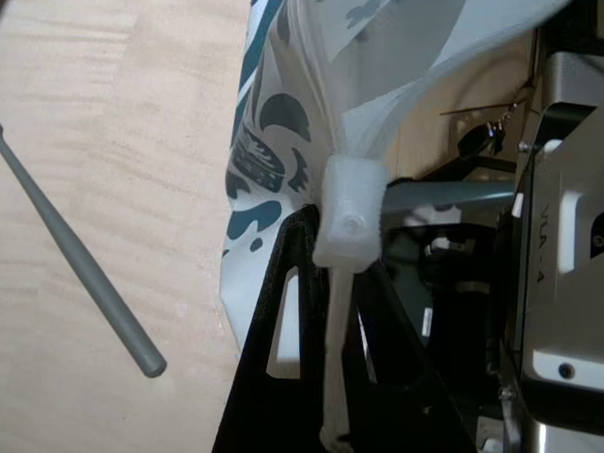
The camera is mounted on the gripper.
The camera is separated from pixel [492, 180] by 0.894 m.
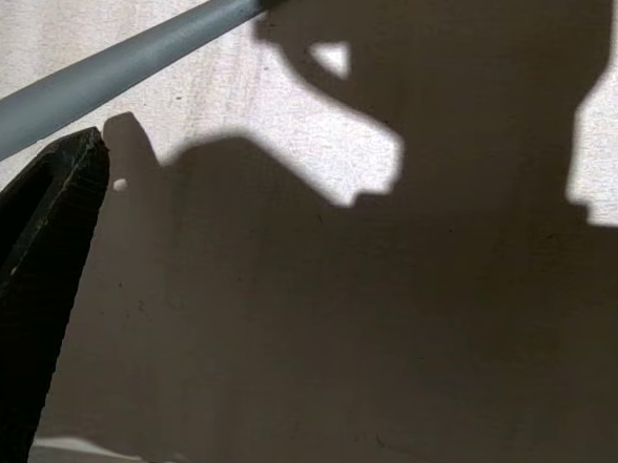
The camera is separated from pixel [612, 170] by 0.126 m.
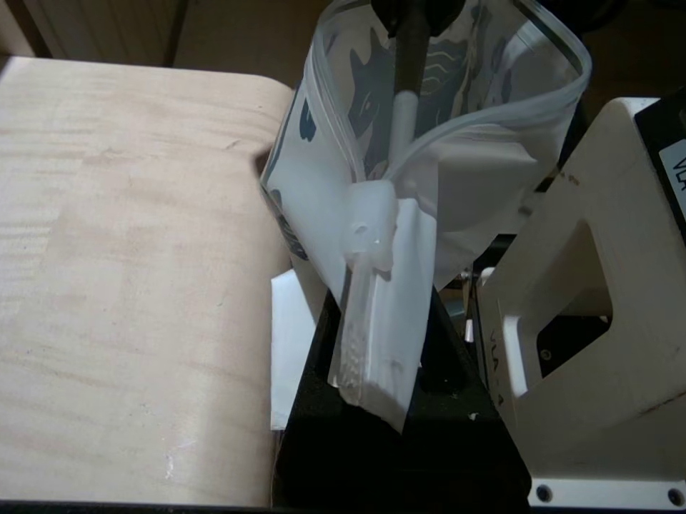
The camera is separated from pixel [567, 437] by 0.256 m.
